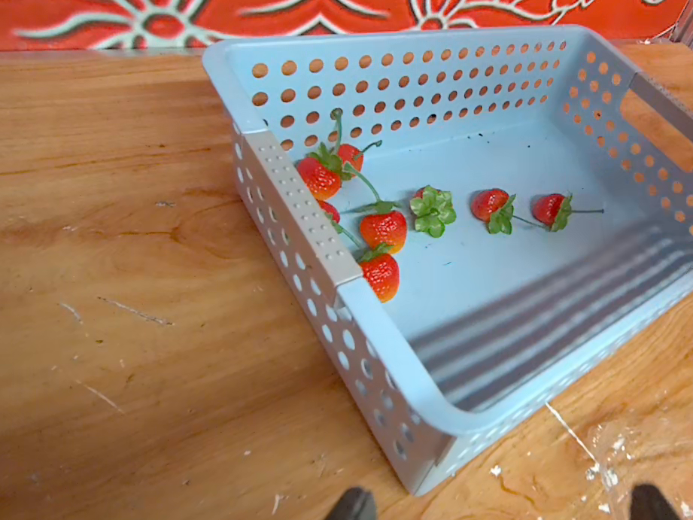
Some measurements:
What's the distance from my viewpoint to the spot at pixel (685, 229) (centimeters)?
32.2 cm.

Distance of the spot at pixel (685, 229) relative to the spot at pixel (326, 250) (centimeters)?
28.4 cm.

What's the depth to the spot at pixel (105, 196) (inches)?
12.1 in.

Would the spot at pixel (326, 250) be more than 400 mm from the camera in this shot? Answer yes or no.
No.

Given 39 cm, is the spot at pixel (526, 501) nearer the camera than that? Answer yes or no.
Yes.

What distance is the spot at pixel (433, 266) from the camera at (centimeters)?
29.6 cm.

